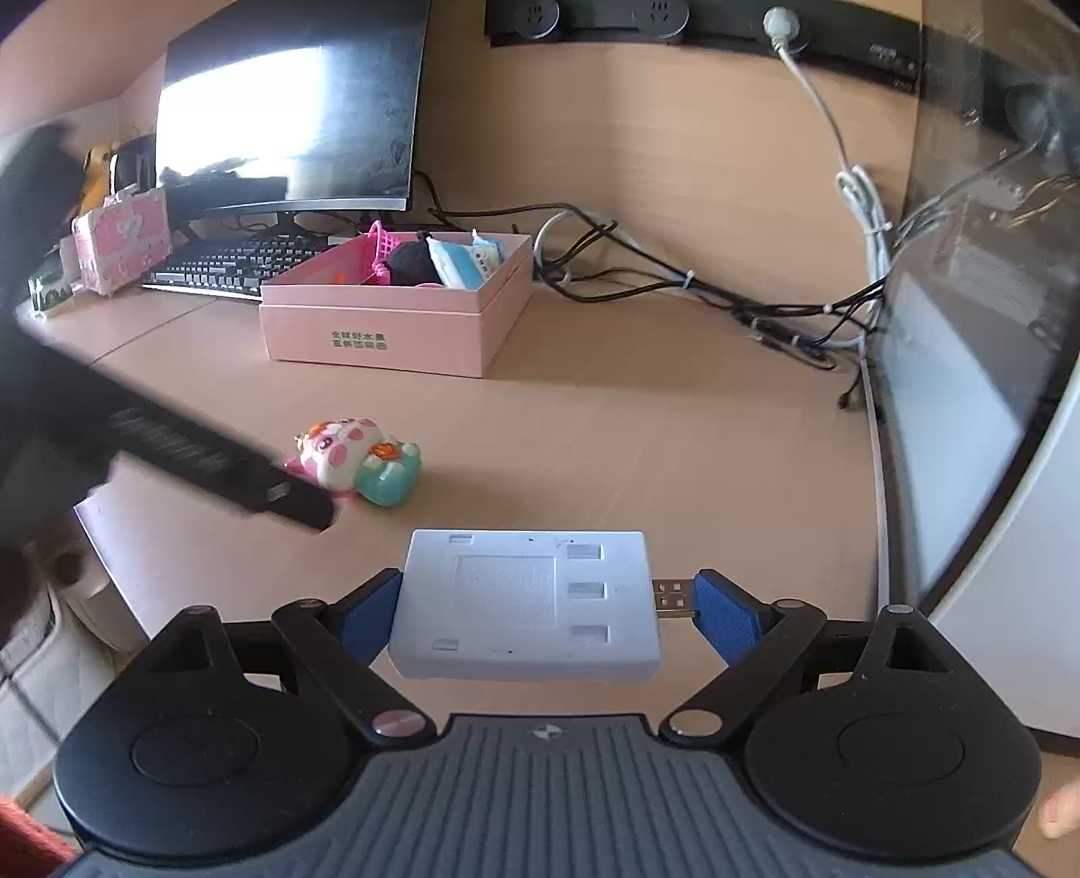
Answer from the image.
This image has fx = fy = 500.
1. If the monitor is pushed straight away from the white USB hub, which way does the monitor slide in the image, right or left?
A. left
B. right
A
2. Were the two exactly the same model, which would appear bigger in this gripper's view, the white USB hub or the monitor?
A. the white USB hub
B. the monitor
A
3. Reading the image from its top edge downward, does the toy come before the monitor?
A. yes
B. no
B
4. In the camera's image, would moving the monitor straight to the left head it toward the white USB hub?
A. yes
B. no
B
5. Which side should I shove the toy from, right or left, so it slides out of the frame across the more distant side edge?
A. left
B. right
A
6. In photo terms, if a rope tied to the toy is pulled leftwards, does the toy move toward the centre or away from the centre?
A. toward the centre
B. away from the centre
B
